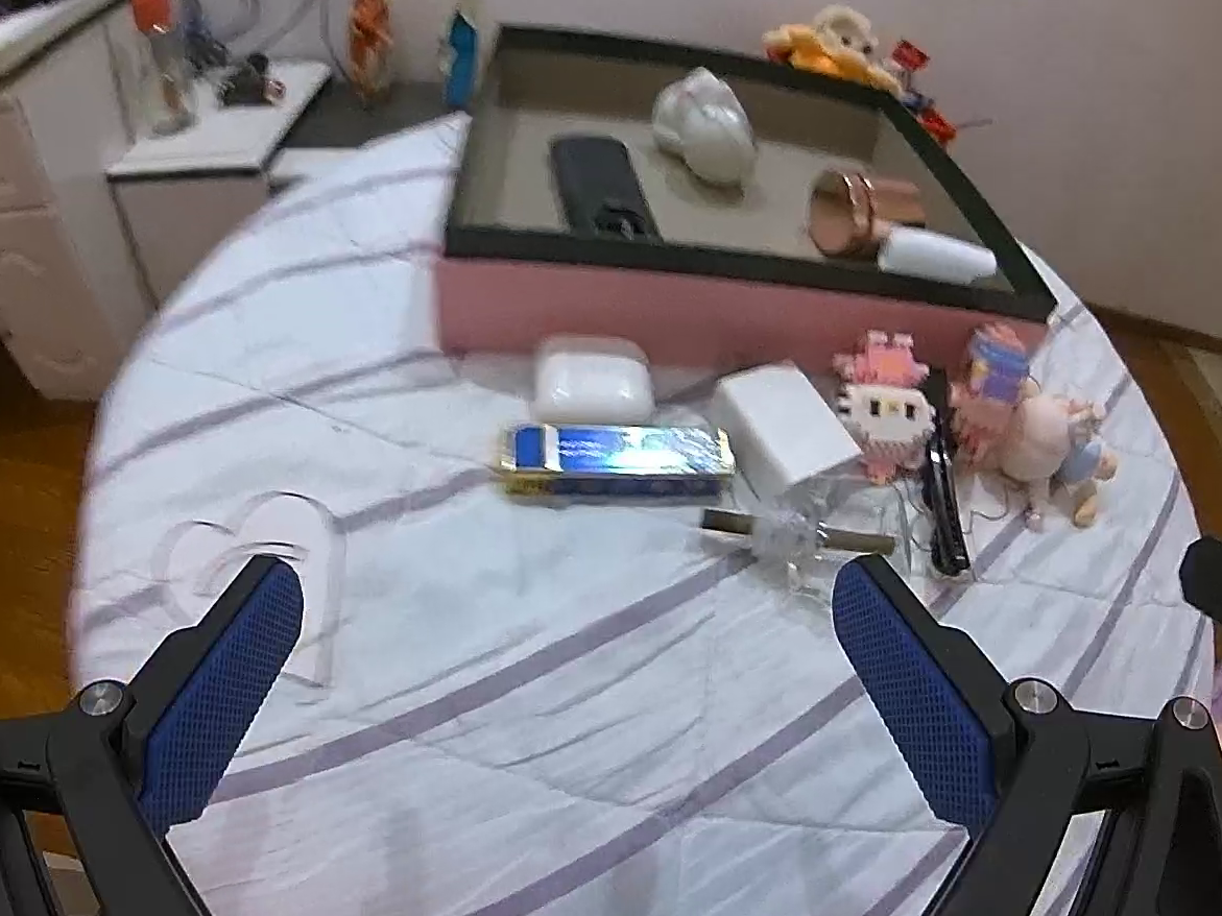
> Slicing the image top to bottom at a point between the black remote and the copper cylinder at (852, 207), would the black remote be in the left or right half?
left
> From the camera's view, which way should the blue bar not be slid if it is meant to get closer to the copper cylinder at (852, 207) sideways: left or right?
left
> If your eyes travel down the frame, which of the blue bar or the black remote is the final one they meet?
the blue bar
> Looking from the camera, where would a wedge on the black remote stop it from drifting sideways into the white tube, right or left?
right
